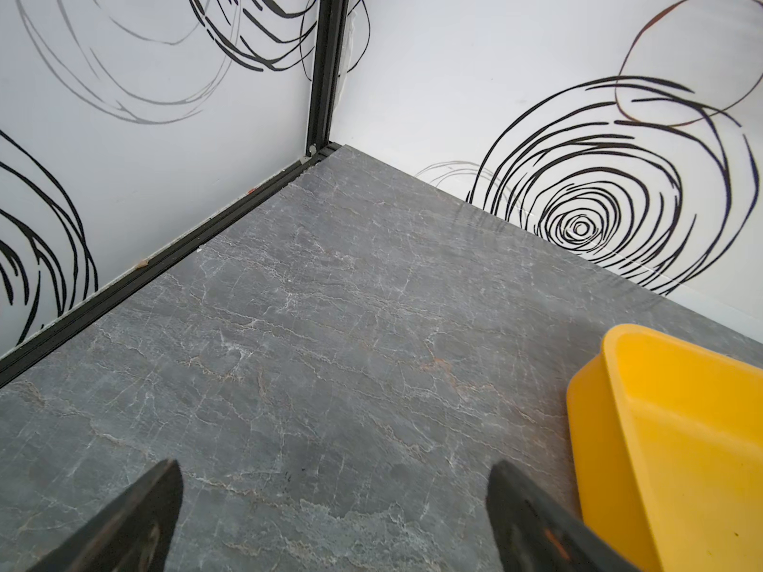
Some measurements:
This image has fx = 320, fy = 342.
would 0.2 meters of forward travel leave the gripper short of the yellow storage box @ (x=683, y=420)
Return a boolean.
Answer:
False
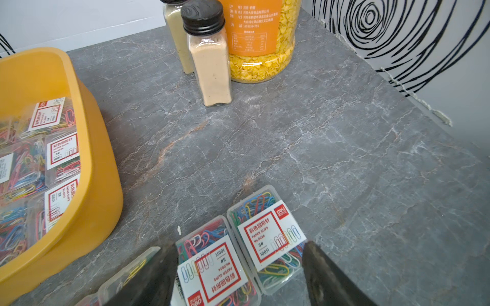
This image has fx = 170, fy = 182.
would 0.3 meters of forward travel leave the gripper short of the jar @ (x=261, y=19)
Return a boolean.
Answer:
False
